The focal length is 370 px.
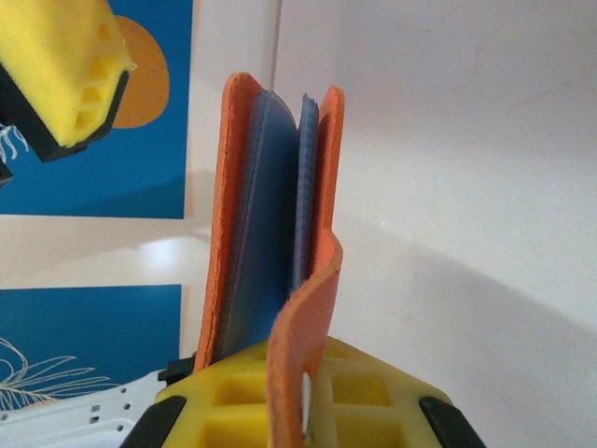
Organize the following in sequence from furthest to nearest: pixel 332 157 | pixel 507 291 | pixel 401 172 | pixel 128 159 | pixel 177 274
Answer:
pixel 177 274
pixel 128 159
pixel 401 172
pixel 507 291
pixel 332 157

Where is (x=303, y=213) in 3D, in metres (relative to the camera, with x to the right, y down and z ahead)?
(0.002, -0.003, 0.088)

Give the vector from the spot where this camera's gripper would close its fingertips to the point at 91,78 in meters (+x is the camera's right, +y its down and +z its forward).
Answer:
(-0.073, -0.084, 0.032)

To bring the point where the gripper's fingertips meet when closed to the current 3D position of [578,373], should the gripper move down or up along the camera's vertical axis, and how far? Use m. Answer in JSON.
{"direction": "down", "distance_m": 0.027}

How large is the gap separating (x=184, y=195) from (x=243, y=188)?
1.878ft

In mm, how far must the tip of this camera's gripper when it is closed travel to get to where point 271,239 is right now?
31

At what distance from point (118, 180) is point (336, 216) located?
1.317 feet

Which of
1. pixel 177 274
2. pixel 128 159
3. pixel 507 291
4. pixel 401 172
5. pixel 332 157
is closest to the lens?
pixel 332 157

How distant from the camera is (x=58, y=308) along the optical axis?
0.602m

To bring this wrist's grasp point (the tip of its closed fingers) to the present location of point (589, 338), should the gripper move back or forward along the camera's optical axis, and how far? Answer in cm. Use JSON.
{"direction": "forward", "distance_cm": 5.1}

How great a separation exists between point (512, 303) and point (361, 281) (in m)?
0.147

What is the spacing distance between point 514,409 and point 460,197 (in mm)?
111

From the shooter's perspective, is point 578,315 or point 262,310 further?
point 578,315

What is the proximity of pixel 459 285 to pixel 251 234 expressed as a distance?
0.163 metres

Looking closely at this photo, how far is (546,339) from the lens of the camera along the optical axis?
162 mm

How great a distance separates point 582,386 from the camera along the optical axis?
147 millimetres

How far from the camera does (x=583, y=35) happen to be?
15.0 cm

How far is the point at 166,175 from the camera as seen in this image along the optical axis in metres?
0.612

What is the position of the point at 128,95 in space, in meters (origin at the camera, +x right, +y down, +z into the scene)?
(-0.261, -0.199, 0.563)

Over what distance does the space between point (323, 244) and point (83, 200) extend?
606mm

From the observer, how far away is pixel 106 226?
59.9 centimetres

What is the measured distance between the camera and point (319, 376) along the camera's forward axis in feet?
0.231

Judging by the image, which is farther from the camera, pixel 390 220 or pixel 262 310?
pixel 390 220

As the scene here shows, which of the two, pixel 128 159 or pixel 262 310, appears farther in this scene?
pixel 128 159

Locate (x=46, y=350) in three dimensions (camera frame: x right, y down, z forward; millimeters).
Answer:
(-423, 213, 612)

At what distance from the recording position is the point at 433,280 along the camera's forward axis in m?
0.231

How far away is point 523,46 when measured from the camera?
17.5cm
